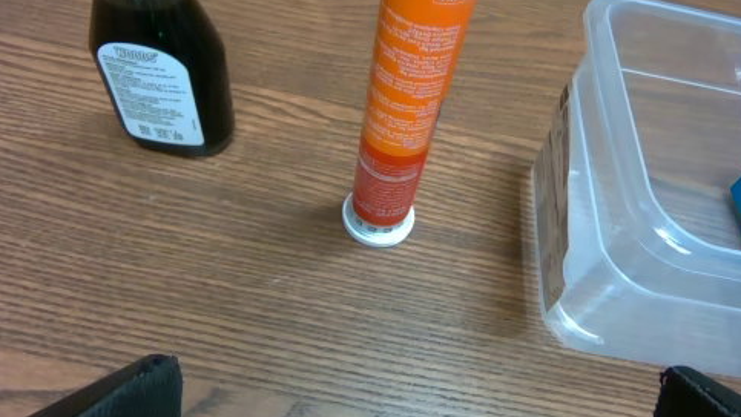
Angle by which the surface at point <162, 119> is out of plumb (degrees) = 1
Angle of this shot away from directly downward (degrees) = 35
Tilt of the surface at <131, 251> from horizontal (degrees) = 0
